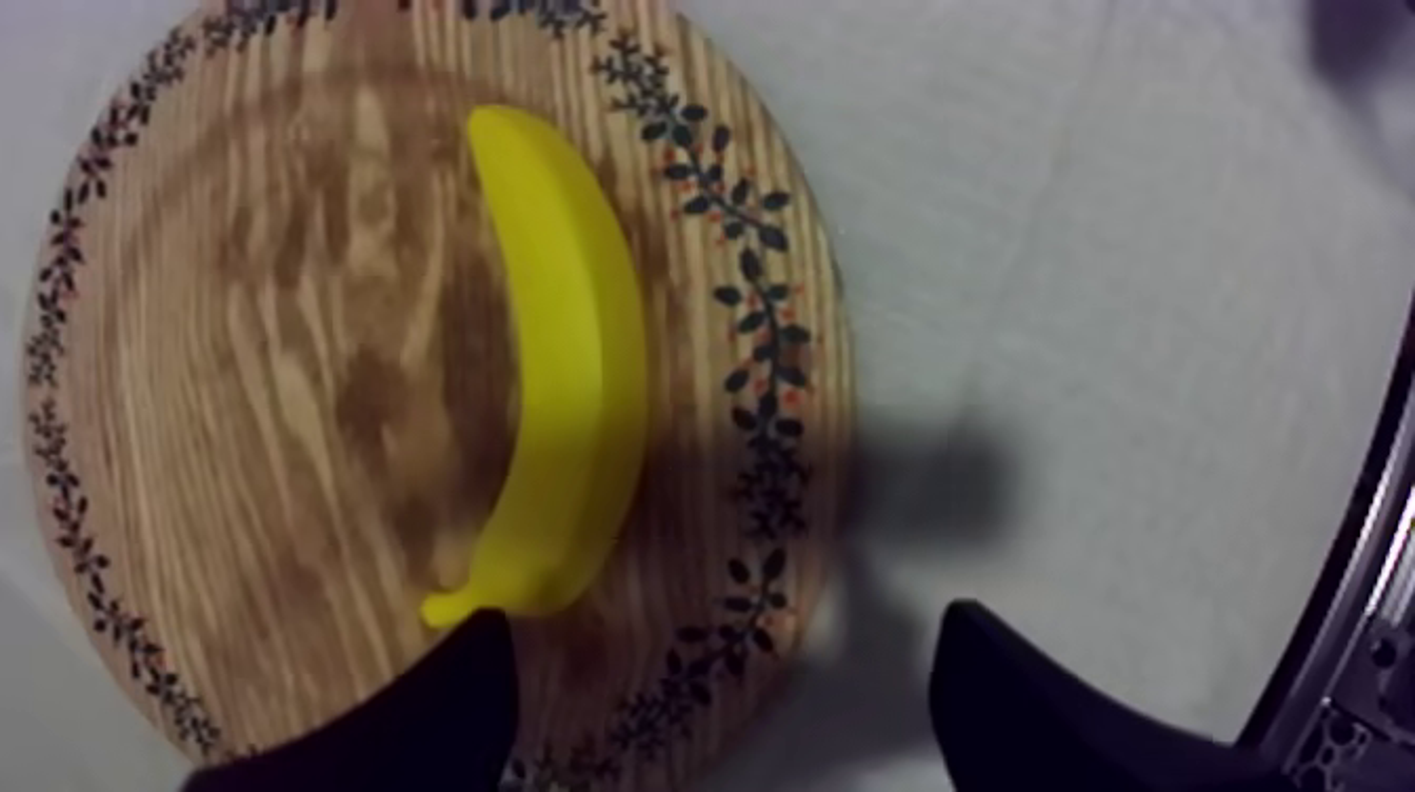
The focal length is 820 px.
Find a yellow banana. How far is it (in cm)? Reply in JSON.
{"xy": [561, 380], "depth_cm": 21.0}
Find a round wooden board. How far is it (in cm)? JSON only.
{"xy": [253, 422], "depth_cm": 25.3}
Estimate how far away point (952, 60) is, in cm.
22.4
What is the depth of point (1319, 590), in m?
0.214
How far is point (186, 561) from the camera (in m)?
0.261
